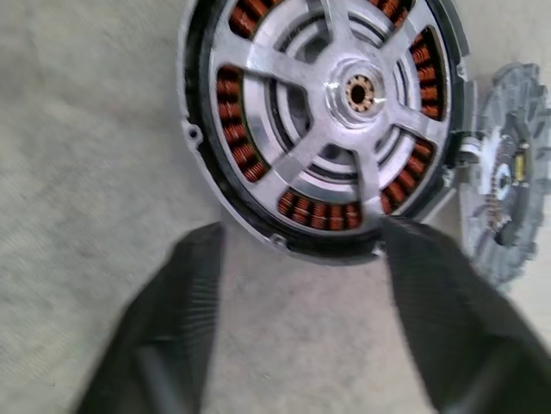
**Say whether pixel (x=339, y=116) is located less than 5 cm from the camera that shot this. (yes/no)**
No.

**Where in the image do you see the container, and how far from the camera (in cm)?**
Container not visible.

